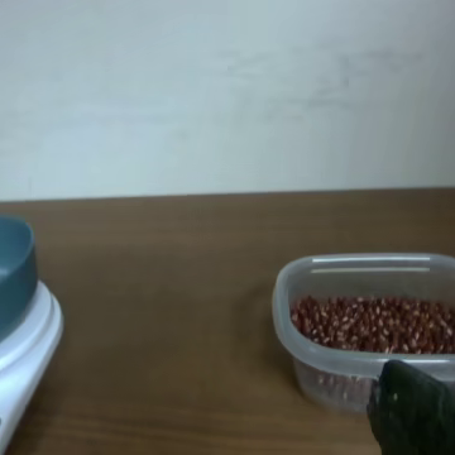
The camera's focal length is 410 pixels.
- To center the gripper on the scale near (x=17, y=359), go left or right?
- In this image, the scale near (x=17, y=359) sits on the gripper's left.
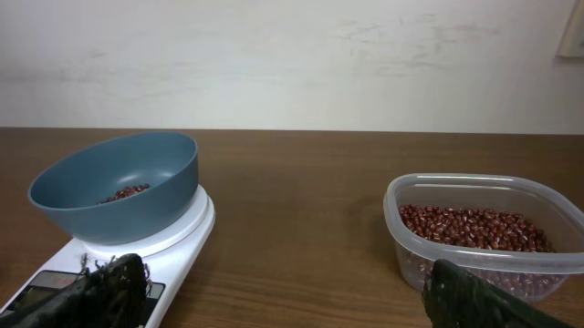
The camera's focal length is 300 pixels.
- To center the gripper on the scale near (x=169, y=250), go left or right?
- In this image, the scale near (x=169, y=250) sits on the gripper's left.
